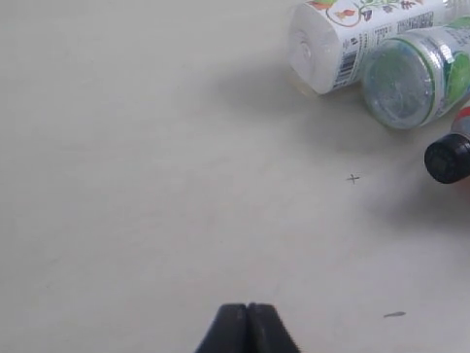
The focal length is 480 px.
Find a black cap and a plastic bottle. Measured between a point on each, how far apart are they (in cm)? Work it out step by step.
Black cap: at (453, 158), depth ~ 30.7 cm
Plastic bottle: at (426, 70), depth ~ 32.9 cm
Gap across the image ~ 6.3 cm
Depth gap = 32.9 - 30.7 = 2.2 cm
Distance = sqrt(gap across the image**2 + depth gap**2) = sqrt(6.3**2 + 2.2**2) = 6.7 cm
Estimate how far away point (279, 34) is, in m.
0.447
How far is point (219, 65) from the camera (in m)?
0.415
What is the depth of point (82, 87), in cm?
38.5
